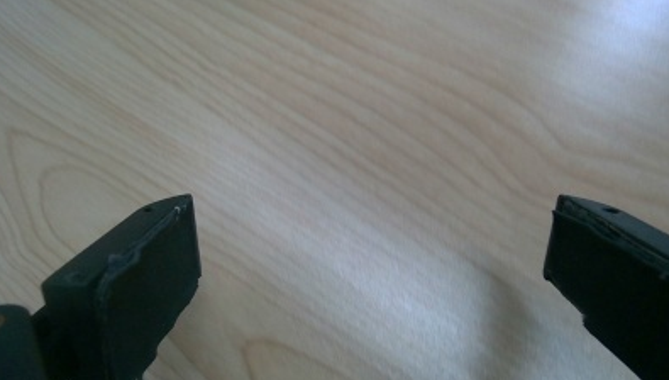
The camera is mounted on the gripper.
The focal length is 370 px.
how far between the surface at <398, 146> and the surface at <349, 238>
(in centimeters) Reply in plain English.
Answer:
The Euclidean distance from the surface at <398, 146> to the surface at <349, 238> measures 4.1 centimeters.
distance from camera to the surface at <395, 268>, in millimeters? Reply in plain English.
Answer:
The surface at <395, 268> has a depth from the camera of 113 millimeters.
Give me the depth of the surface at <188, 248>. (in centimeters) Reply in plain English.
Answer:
In this image, the depth of the surface at <188, 248> is roughly 8.5 centimeters.
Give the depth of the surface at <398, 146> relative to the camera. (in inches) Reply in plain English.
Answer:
The surface at <398, 146> appears at a camera distance of 5.4 inches.
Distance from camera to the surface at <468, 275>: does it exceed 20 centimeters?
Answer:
No
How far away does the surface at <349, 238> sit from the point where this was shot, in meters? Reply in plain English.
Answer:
In camera coordinates, the surface at <349, 238> has a depth of 0.119 meters.
